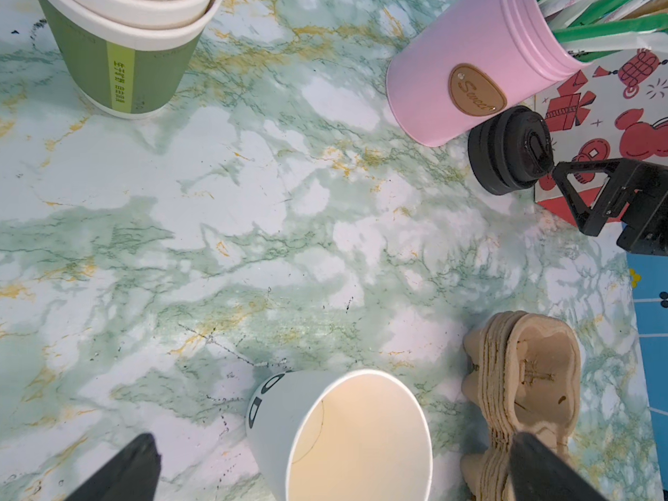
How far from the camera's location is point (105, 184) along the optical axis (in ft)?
0.771

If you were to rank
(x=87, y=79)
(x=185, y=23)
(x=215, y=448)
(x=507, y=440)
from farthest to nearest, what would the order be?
(x=507, y=440) → (x=215, y=448) → (x=87, y=79) → (x=185, y=23)

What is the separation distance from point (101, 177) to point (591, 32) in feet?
1.120

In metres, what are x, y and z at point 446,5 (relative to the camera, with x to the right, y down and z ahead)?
(0.143, -0.293, 0.460)

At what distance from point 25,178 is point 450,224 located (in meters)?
0.367

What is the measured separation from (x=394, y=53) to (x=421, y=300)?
25.2cm

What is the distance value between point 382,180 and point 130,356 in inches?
10.13

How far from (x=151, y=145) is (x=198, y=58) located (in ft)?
0.260

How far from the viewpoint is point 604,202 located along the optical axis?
0.990 ft

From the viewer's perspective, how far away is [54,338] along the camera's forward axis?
0.692ft

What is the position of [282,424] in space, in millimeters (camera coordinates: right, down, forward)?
(-27, 84, 186)

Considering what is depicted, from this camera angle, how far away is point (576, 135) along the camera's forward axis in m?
0.461

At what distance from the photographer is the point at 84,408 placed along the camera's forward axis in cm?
21.4

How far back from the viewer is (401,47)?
1.322 ft

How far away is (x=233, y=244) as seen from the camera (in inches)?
10.79

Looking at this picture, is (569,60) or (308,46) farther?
(308,46)

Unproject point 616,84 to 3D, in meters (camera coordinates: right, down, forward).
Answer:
(0.334, -0.184, 0.431)

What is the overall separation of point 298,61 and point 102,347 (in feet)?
0.877

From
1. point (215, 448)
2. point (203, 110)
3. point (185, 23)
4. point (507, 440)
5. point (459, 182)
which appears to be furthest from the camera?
point (459, 182)

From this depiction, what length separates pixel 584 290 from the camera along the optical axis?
53.1cm

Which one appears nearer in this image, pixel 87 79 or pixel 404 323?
pixel 87 79

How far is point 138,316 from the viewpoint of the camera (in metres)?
0.235

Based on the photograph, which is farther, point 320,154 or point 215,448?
point 320,154
